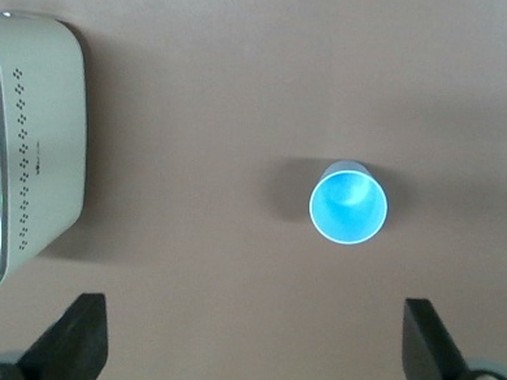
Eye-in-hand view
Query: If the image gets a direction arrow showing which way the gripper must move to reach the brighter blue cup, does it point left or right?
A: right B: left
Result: A
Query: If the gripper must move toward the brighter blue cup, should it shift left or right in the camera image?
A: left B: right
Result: B
